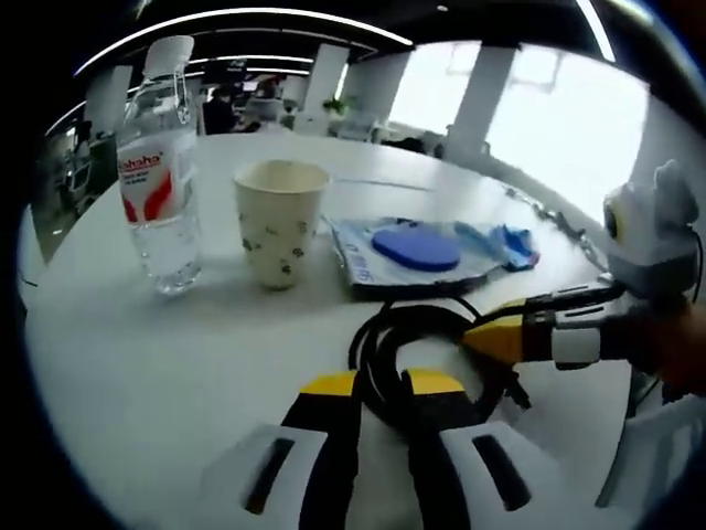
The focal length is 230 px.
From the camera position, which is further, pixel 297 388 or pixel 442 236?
pixel 442 236

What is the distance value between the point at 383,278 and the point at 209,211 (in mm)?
223

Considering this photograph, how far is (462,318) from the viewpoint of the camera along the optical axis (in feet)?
0.57

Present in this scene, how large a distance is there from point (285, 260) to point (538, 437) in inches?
8.94

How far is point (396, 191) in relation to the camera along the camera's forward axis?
1.411ft

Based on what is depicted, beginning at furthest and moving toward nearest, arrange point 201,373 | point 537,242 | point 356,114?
point 356,114 → point 537,242 → point 201,373

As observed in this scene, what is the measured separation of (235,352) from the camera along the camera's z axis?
116 mm

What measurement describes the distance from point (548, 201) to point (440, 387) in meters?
2.56

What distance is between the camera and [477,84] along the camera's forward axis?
2.15 metres

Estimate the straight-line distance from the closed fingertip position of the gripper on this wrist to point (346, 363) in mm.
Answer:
19

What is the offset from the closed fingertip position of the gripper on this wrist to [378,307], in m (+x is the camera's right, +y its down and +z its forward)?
(0.005, -0.023, 0.054)

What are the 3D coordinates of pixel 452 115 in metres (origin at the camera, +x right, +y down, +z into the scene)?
(1.091, -2.220, 2.670)

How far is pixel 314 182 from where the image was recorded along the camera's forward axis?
0.510 feet

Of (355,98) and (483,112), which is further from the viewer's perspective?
(355,98)

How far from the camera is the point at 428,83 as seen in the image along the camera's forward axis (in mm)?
2860

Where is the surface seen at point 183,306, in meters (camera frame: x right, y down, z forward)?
(-0.137, 0.025, 0.124)

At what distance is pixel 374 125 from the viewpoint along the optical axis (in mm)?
2841

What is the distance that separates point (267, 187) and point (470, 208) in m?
0.47

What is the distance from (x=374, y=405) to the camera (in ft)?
0.38

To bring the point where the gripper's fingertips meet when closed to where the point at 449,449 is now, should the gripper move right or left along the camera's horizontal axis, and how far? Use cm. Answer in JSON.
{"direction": "right", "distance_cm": 2.4}

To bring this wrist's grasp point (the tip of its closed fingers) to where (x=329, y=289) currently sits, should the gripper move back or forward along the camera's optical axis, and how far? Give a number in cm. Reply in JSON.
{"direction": "forward", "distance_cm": 5.6}

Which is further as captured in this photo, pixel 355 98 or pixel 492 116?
pixel 355 98

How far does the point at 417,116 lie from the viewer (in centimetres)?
325.4

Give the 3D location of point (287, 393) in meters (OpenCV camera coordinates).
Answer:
(-0.048, 0.066, 0.108)

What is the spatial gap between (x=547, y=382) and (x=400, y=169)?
603mm

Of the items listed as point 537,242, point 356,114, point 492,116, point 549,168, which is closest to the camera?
point 537,242

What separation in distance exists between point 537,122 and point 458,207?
245.2cm
